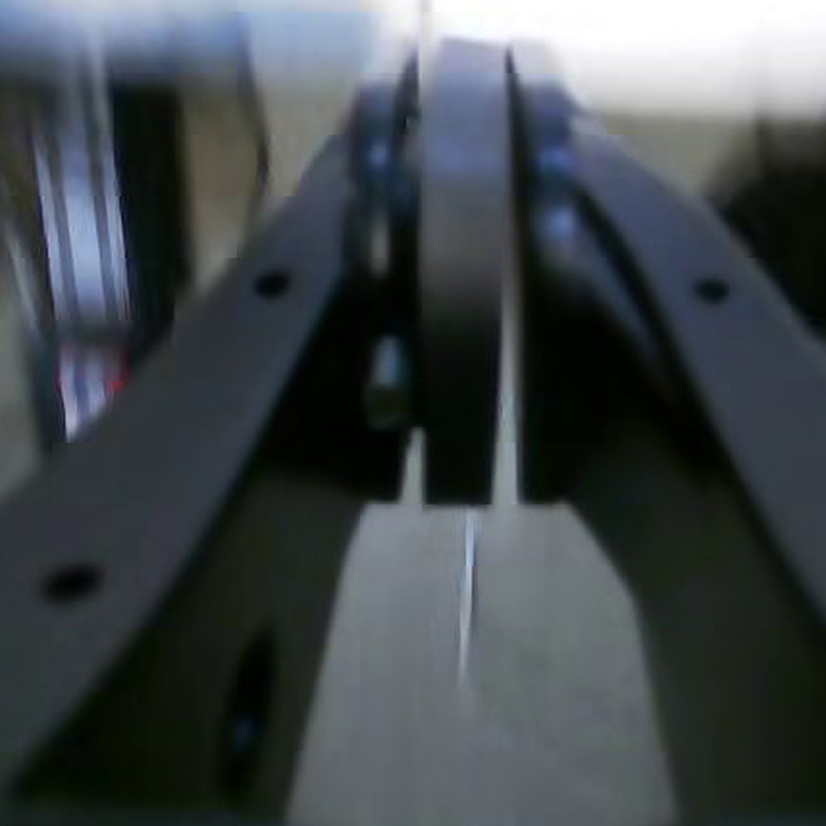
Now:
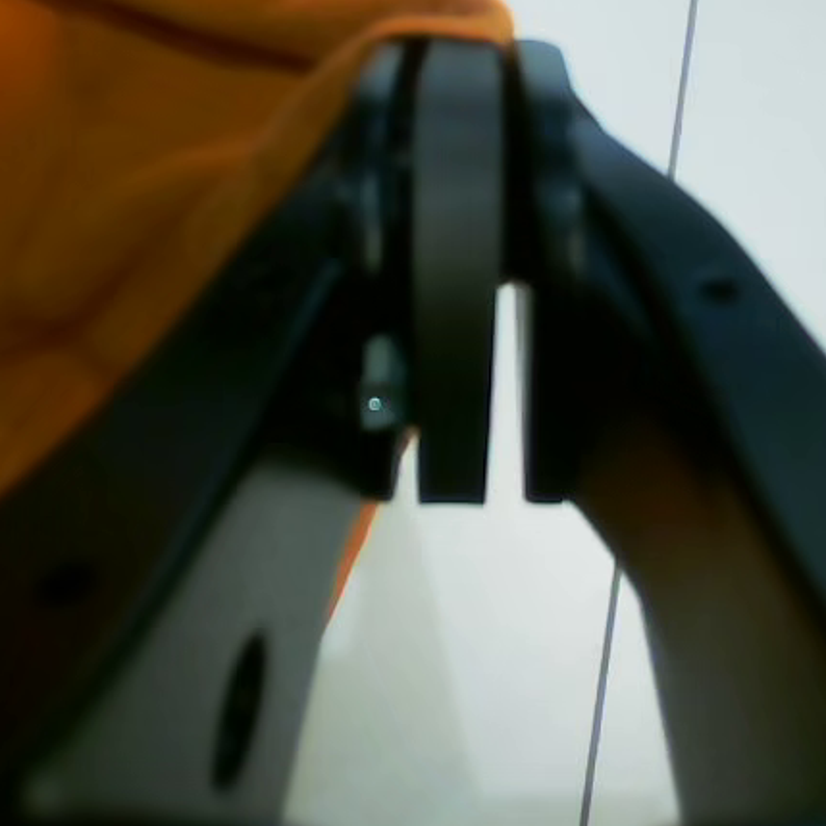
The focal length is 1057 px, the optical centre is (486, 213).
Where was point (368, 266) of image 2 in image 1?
on the gripper
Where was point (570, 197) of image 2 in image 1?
on the gripper
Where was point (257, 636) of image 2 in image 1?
on the gripper
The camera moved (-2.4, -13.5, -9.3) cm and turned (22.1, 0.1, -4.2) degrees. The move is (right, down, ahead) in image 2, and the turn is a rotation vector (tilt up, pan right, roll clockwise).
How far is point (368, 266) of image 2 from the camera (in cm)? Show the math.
Match in image 1: it moves with the camera, so can't triangulate
Depth ≈ 9.0 cm
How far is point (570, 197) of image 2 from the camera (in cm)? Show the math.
Match in image 1: it moves with the camera, so can't triangulate
Depth ≈ 9.2 cm
